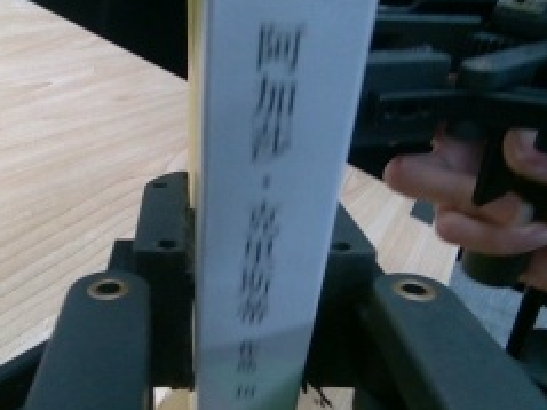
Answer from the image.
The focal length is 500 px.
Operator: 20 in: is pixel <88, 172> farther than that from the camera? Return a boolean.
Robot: False
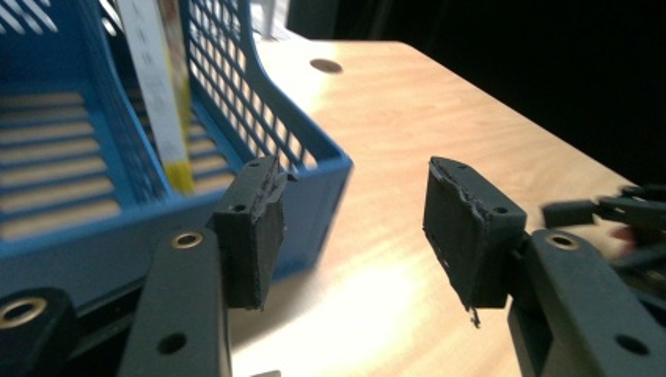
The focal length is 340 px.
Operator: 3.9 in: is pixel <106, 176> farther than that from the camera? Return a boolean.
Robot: True
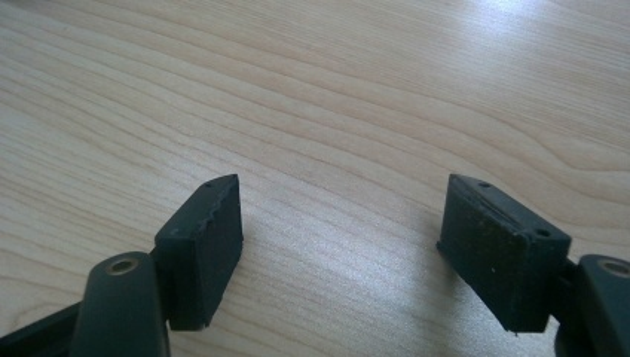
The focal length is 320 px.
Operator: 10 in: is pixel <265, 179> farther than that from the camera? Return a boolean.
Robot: False
